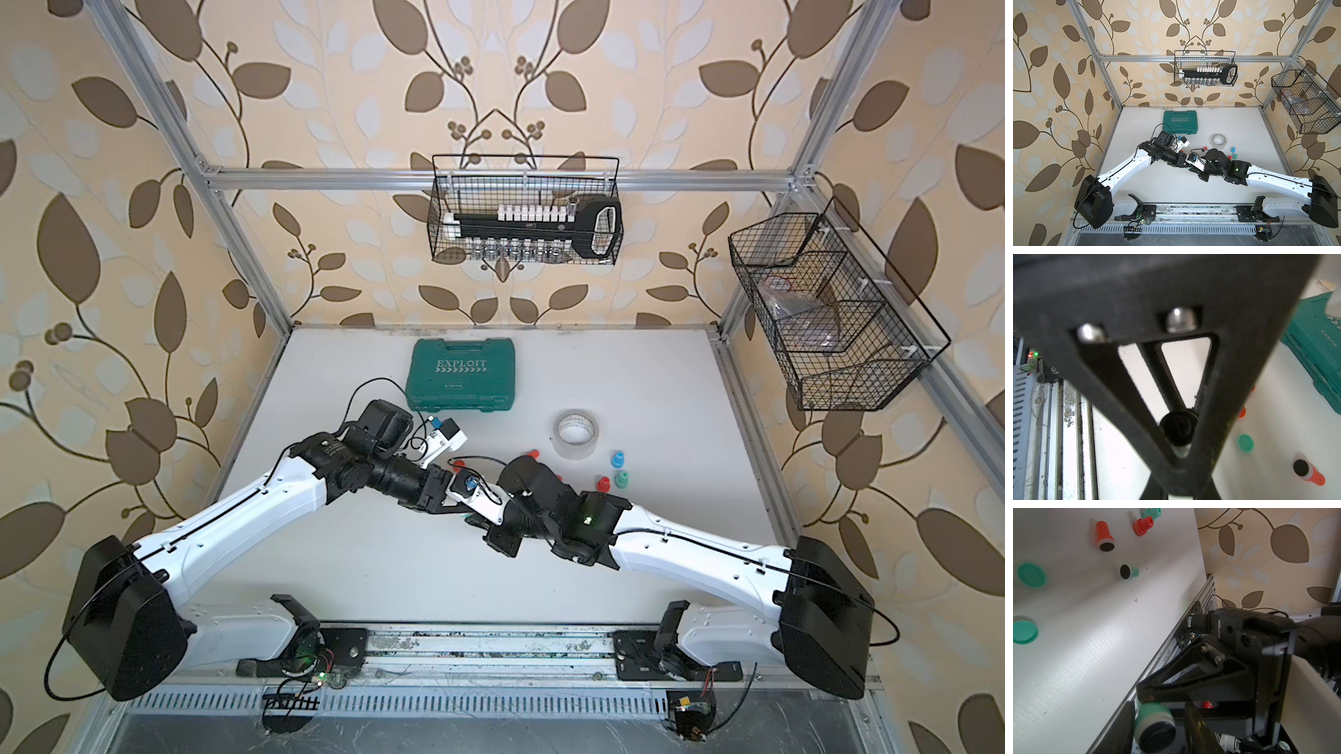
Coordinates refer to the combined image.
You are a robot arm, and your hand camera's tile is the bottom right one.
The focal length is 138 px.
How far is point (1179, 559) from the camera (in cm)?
41.9
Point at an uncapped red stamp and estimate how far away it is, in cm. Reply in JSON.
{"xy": [1105, 535], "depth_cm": 21.3}
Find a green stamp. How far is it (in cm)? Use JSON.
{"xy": [1154, 723], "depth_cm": 8.6}
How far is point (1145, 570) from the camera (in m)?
0.309
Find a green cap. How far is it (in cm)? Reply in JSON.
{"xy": [1022, 632], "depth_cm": 16.0}
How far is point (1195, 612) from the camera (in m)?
0.507
